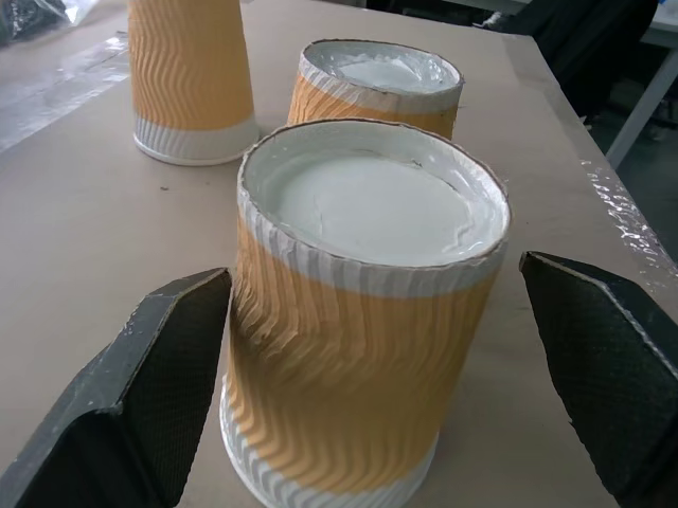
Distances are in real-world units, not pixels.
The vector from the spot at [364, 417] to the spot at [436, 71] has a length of 11.4 centimeters.
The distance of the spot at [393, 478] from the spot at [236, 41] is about 20.4 centimeters.
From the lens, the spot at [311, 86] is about 13.4 centimeters away.
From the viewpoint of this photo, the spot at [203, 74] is 19.6 centimeters away.
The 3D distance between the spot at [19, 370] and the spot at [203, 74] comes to 14.4 centimeters.
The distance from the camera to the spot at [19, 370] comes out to 12.4 centimeters.
